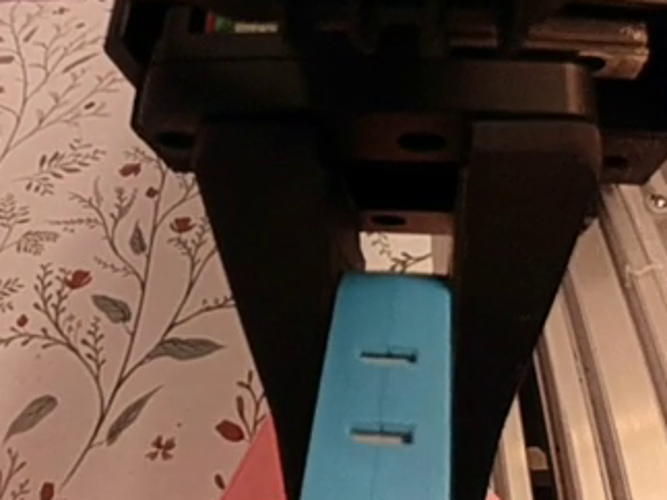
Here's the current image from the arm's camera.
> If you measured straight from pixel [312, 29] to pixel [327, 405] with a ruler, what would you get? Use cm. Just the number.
5.6
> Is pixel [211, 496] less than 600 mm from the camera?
yes
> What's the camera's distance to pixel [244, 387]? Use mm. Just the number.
262
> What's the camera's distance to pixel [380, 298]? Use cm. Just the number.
9.7
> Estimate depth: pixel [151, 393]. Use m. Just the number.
0.259
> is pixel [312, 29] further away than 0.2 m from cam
no
